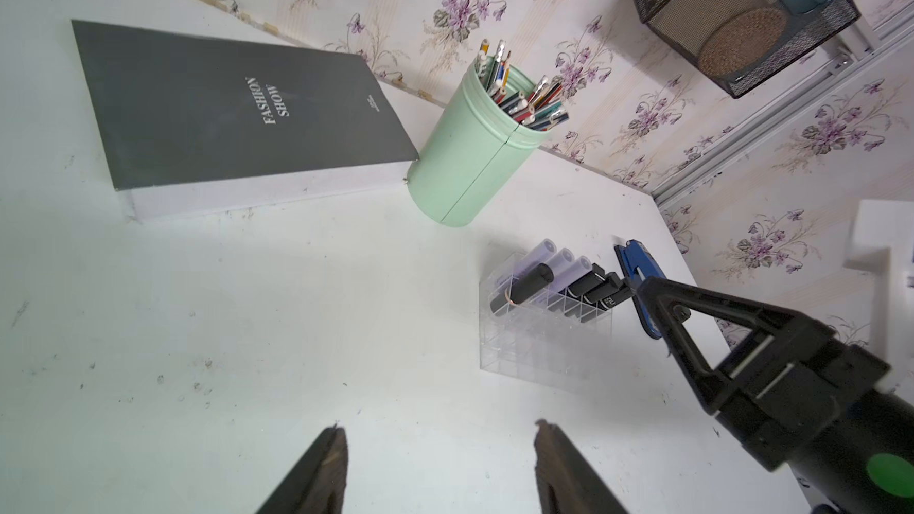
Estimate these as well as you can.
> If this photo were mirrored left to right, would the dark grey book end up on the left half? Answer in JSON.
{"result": "no"}
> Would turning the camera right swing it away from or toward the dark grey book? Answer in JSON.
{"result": "away from"}
